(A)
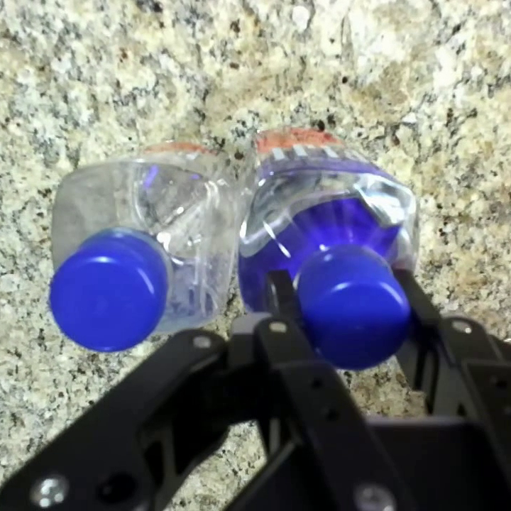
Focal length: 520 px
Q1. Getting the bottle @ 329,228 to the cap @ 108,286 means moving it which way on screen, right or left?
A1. Left

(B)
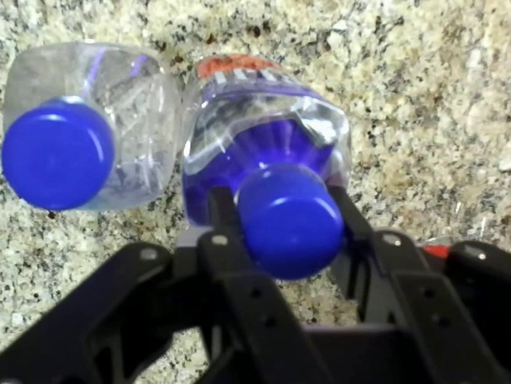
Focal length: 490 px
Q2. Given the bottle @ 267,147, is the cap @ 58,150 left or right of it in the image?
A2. Left

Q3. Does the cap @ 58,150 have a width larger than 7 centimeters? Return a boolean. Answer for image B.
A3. False

